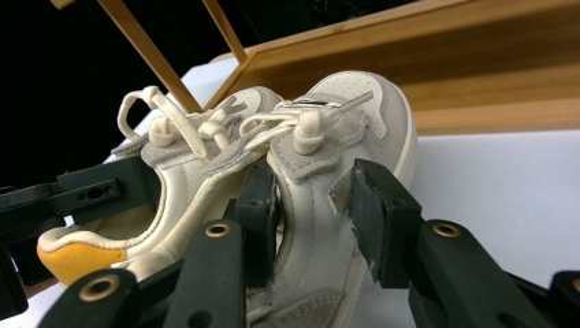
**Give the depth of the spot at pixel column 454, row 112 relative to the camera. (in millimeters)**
224 millimeters

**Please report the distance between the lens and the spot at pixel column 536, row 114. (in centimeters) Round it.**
19 centimeters

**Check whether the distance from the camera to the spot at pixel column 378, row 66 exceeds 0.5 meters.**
no

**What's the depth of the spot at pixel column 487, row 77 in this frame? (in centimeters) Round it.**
24 centimeters

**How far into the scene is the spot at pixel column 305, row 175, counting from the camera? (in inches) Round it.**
4 inches

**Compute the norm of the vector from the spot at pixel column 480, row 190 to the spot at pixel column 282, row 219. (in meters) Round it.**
0.15 meters

